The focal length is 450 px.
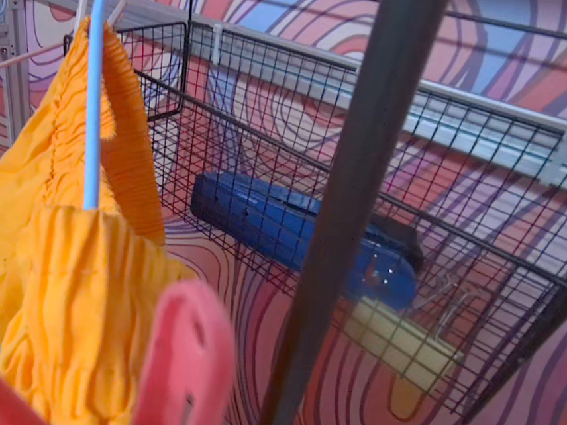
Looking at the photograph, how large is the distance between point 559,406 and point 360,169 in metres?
0.351

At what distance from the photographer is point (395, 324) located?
263 millimetres

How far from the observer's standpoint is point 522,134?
36.0cm

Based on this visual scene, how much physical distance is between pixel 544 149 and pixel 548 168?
0.037 feet

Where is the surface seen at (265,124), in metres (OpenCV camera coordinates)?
(-0.024, -0.086, 0.503)

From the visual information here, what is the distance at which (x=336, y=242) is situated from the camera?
0.554 feet

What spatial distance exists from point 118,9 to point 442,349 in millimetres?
511

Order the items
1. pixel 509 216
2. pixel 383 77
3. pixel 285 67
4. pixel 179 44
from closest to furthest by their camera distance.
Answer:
1. pixel 383 77
2. pixel 509 216
3. pixel 285 67
4. pixel 179 44

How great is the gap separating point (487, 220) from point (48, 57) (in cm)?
65.9

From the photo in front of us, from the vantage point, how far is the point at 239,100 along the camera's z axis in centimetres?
51.1

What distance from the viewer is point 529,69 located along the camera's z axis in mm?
393

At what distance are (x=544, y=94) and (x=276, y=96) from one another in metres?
0.204

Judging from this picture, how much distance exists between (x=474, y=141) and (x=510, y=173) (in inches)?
1.59

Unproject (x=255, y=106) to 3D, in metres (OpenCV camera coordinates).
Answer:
(-0.035, -0.103, 0.502)

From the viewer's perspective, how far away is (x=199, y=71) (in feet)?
1.722

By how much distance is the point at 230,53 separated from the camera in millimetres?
460

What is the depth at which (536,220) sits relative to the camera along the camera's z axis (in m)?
0.388

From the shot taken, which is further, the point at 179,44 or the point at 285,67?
the point at 179,44

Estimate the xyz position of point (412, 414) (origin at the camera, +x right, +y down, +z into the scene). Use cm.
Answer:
(12.1, 18.7, 48.4)

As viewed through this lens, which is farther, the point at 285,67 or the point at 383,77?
the point at 285,67

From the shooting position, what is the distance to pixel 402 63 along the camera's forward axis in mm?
145

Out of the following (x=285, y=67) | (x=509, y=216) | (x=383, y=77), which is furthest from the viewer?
(x=285, y=67)

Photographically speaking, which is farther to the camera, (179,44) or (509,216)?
(179,44)
